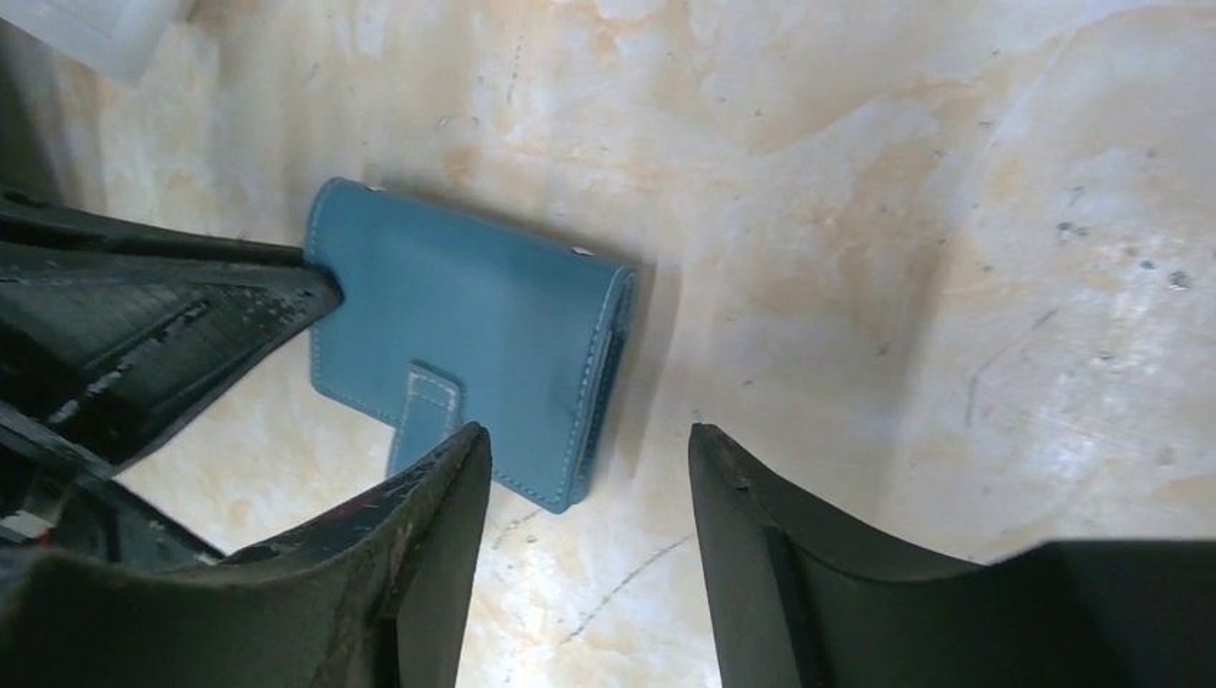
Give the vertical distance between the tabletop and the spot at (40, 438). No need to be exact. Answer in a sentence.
It's 9 cm up.

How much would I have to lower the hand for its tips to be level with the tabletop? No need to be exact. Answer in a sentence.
I'd estimate 3 cm.

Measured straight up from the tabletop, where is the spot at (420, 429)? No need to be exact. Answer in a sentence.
Its height is 2 cm.

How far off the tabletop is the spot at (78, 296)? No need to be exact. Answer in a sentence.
It's 8 cm up.

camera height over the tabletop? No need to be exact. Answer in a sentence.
The camera is at 16 cm.

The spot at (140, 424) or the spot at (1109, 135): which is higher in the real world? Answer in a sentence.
The spot at (140, 424) is higher.

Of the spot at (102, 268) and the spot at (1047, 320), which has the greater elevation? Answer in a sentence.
It's the spot at (102, 268).

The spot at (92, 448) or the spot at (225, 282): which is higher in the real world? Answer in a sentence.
The spot at (92, 448) is higher.

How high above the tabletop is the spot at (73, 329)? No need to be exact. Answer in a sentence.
It's 8 cm up.

